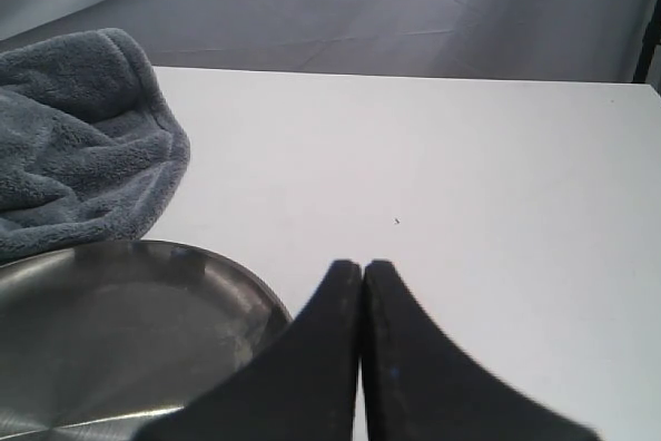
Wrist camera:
Should the TCP slide left or right to align with the towel at column 77, row 141? left
How far does the TCP still need to travel forward to reach the level of the towel at column 77, row 141? around 333 mm
How far forward, along the gripper's axis, is the plate at column 110, row 342 from the tips of the jaws? around 160 mm
How much should the hand move in the plane normal to the approach direction to point right at the plate at column 110, row 342? 137 mm left and 124 mm down
